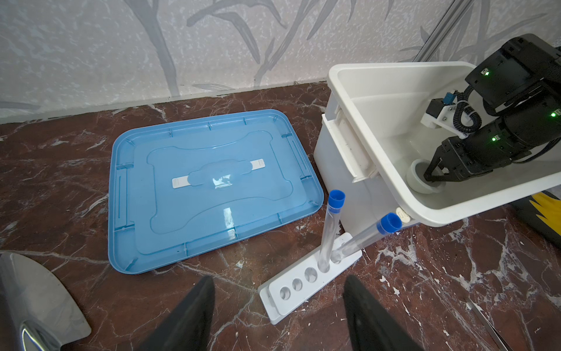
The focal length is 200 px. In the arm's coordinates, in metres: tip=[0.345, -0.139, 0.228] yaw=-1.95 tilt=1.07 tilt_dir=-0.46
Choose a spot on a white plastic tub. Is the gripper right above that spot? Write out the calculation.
White plastic tub: at (388, 106)
Where the gripper would land: (254, 309)
Offset right in the image ≈ 0.239 m
Offset up in the image ≈ 0.311 m
Image right, in the arm's axes = (cos(yaw), sin(yaw)) = (cos(-1.95), sin(-1.95)) = (-0.370, -0.929)
Image up, in the arm's axes = (-sin(yaw), cos(yaw)) = (0.929, -0.370)
Move = offset right × image right + offset up × image up = 0.239 × (-0.370, -0.929) + 0.311 × (0.929, -0.370) = (0.200, -0.337) m
Target = tip + move = (0.345, -0.139) + (0.200, -0.337) = (0.545, -0.476) m
Distance to move = √(0.200² + (-0.337)²) = 0.392 m
Lined up (within 0.02 m)? 0.392 ≥ 0.02, so no
